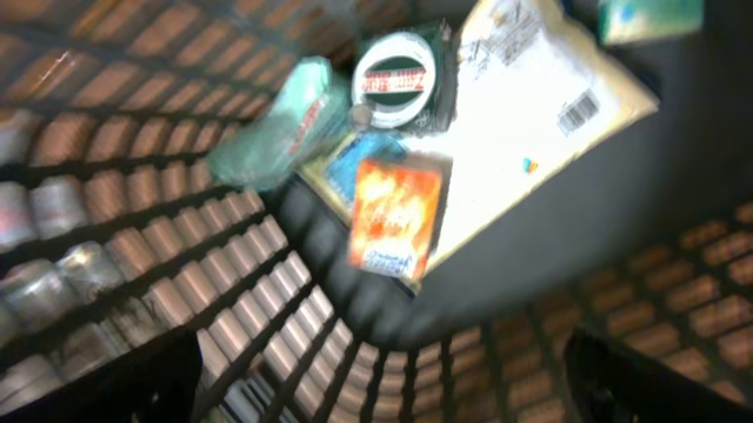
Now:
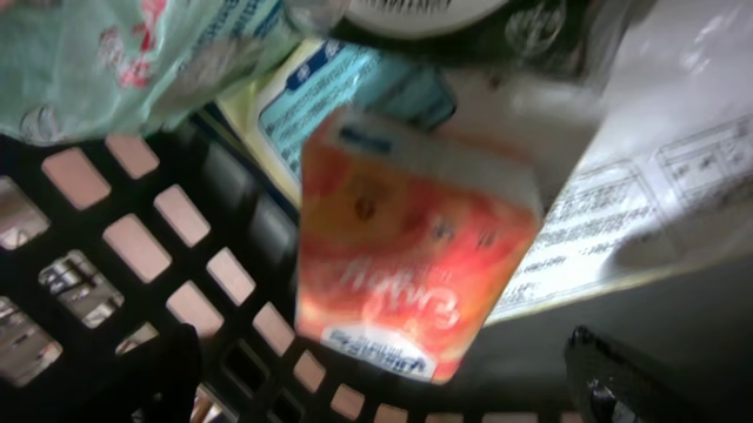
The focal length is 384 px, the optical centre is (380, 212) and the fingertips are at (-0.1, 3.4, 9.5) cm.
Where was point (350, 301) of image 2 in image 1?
[376, 229]
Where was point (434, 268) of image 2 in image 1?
[407, 205]
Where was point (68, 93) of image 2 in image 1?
[260, 160]
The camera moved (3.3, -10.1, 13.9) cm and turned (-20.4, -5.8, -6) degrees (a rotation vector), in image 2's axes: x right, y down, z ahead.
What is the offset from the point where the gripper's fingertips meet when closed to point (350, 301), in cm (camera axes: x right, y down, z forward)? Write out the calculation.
In image 1: (376, 229)
Lens distortion: small
Corrected for the turn = (376, 229) rotated by (20.4, 5.8, 6) degrees = (422, 90)
Shift in y = 90 - 301 = -211 px
Pixels from centre = 90 - 212 = -122 px
Depth = (focal length * move down - pixels from centre * move ahead) / shift = (384 * (-10.1) - (-122) * 13.9) / (-211) = (-3878.4 - (-1695.8)) / (-211) = -2182.6 / (-211) = 10.3 cm
Right of the camera = (x - centre x) * depth / focal length = (350 - 380) * 10.3 / 384 = -0.8 cm
Down from the camera = (y - centre y) * depth / focal length = (301 - 212) * 10.3 / 384 = 2.4 cm
Offset = (right, down, depth) - fingertips = (-0.8, 2.4, 10.3) - (-0.1, 3.4, 9.5) = (-0.7, -1.0, 0.8) cm
If I closed now, would that point be between the fingertips? maybe
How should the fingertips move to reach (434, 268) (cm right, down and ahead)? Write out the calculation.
In image 1: (407, 205)
Lens distortion: small
Corrected for the turn = (407, 205) rotated by (20.4, 5.8, 6) degrees = (459, 66)
Shift in y = 66 - 268 = -202 px
Pixels from centre = 66 - 212 = -146 px
Depth = (focal length * move down - pixels from centre * move ahead) / shift = (384 * (-10.1) - (-146) * 13.9) / (-202) = (-3878.4 - (-2029.4)) / (-202) = -1849 / (-202) = 9.2 cm
Right of the camera = (x - centre x) * depth / focal length = (434 - 380) * 9.2 / 384 = 1.3 cm
Down from the camera = (y - centre y) * depth / focal length = (268 - 212) * 9.2 / 384 = 1.3 cm
Offset = (right, down, depth) - fingertips = (1.3, 1.3, 9.2) - (-0.1, 3.4, 9.5) = (1.4, -2.1, -0.3) cm
If I closed now, would that point be between the fingertips? no
